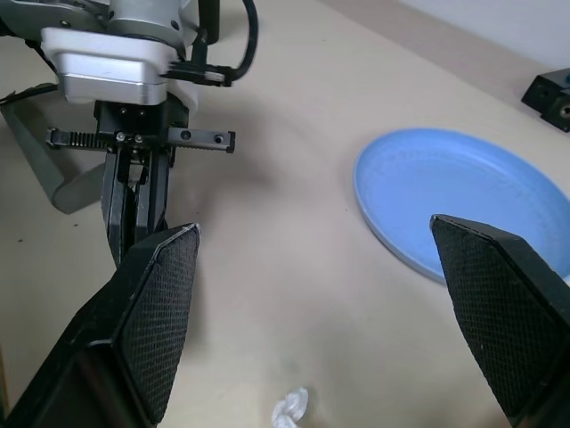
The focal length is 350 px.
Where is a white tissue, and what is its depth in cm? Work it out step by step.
Location: (289, 409)
Endpoints: (274, 407), (306, 407)
Size in pixels = 306 - 274 = 32 px
True size ≈ 1.8 cm
Distance = focal length × true size / size in pixels = 350 × 1.8 / 32 = 19.7 cm
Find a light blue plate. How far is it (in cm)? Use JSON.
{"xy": [414, 174], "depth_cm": 34.1}
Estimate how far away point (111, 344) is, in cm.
5.5
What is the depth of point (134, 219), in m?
0.210
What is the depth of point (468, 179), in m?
0.346
